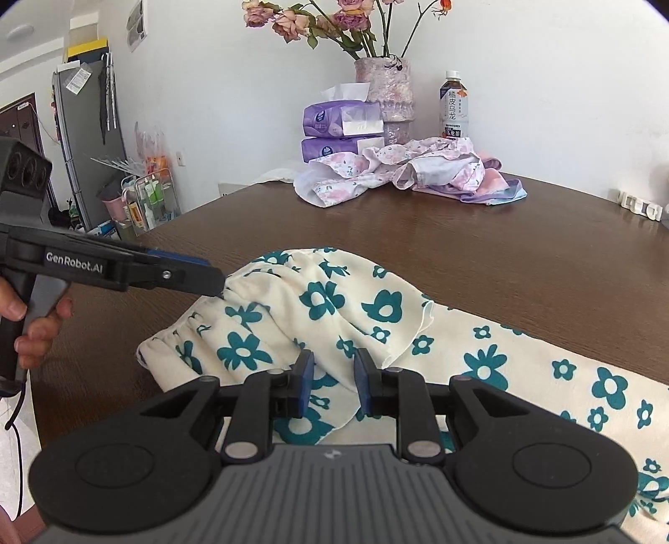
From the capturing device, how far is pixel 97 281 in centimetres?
13.5

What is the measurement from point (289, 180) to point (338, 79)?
0.414 meters

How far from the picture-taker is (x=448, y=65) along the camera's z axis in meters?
0.523

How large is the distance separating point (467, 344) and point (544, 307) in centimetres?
9.9

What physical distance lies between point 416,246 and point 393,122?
41.7cm

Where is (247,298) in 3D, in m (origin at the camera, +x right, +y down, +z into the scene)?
(-0.056, 0.010, 0.193)

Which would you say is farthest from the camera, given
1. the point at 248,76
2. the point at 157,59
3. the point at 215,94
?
the point at 157,59

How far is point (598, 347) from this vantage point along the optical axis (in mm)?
162

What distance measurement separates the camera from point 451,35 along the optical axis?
0.478m

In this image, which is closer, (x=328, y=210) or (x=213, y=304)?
(x=213, y=304)

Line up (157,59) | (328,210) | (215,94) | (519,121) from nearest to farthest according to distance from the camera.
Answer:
(328,210) → (519,121) → (215,94) → (157,59)

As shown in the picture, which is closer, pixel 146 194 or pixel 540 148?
pixel 540 148

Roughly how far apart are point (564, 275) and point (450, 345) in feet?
0.572

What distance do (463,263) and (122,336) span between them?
0.319 m

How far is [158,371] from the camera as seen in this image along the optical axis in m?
0.148

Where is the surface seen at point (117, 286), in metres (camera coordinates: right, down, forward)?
(-0.121, 0.002, 0.143)

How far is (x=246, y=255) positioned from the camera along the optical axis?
32.4 cm

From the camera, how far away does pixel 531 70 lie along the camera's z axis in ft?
1.383

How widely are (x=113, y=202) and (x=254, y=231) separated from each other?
7.128 feet

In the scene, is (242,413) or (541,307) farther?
(541,307)

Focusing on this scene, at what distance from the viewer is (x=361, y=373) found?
0.118 meters

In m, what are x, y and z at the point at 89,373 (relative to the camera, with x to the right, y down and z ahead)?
(-0.201, 0.074, 0.189)

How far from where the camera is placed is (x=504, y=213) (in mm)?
377
